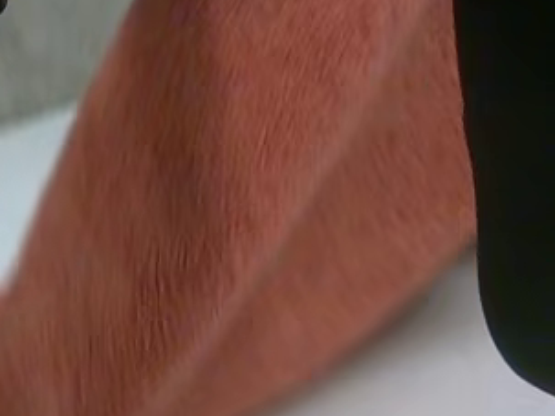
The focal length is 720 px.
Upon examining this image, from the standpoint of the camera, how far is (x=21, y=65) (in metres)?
0.69

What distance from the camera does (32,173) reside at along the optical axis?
0.58 m

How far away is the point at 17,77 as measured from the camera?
68.9 centimetres

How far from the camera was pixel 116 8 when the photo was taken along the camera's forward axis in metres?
0.73

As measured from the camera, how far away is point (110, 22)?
735 mm

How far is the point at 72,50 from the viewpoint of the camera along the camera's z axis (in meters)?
0.72

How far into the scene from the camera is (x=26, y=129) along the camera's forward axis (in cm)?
67.9
